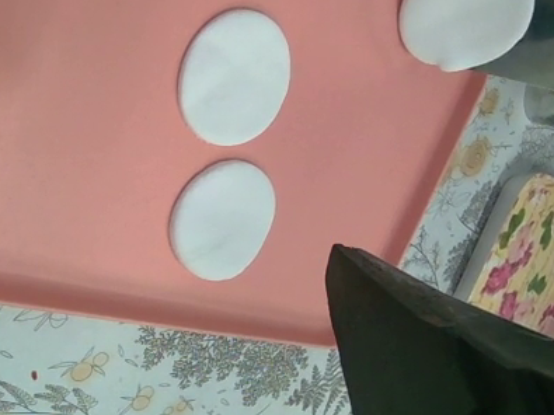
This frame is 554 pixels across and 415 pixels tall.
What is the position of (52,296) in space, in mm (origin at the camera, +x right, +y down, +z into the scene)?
(-98, 39, 253)

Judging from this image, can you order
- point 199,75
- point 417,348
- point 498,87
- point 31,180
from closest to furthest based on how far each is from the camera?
point 417,348
point 31,180
point 199,75
point 498,87

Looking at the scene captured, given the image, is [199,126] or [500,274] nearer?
[199,126]

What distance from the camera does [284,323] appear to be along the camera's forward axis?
14.53 inches

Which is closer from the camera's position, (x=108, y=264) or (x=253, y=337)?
(x=108, y=264)

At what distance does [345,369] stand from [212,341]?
212 mm

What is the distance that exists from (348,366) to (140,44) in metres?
0.162

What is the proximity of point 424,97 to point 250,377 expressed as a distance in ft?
0.654

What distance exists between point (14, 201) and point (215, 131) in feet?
0.321

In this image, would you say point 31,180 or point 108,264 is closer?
point 31,180

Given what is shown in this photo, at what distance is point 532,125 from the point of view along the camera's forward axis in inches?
19.22

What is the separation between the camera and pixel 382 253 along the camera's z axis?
411mm

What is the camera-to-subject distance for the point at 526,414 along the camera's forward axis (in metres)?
0.075

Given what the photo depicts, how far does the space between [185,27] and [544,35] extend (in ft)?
0.684

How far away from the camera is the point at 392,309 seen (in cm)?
11.3

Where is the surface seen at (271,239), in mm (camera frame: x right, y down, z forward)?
(-5, 17, 337)

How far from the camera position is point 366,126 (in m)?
0.356

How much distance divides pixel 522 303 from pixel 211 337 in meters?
0.348

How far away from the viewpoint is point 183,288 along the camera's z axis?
1.003ft

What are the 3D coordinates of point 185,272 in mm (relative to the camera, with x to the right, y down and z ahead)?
(-47, 33, 303)

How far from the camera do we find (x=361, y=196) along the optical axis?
0.376 metres

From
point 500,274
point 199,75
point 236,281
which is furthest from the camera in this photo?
point 500,274

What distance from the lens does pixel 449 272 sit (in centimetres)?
48.8
